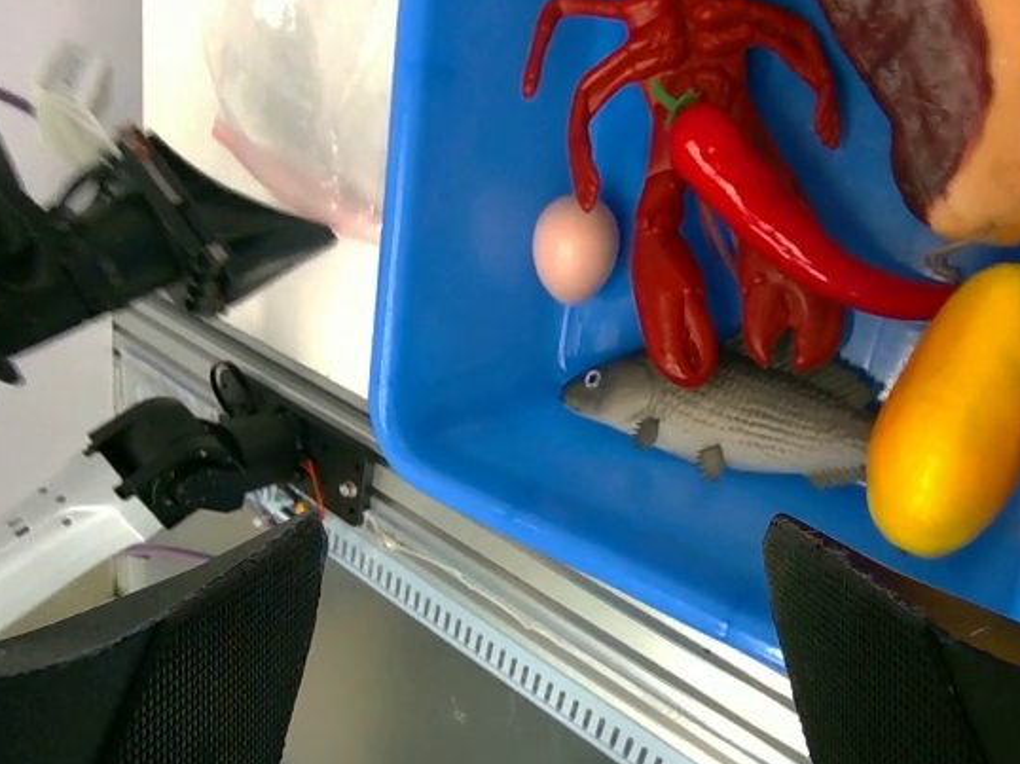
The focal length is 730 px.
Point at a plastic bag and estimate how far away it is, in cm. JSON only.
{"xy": [298, 48], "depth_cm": 54.8}
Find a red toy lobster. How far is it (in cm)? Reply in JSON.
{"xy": [694, 29], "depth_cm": 32.7}
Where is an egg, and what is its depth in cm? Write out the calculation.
Location: (577, 241)
Opposite edges: (533, 250), (617, 250)
Apparent size = 617 − 533 = 84 px
Actual size ≈ 4.6 cm
Distance = focal length × actual size / apparent size = 730 × 4.6 / 84 = 40.0 cm
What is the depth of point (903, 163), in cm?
30.6
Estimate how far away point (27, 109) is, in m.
0.650
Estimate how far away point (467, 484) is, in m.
0.370
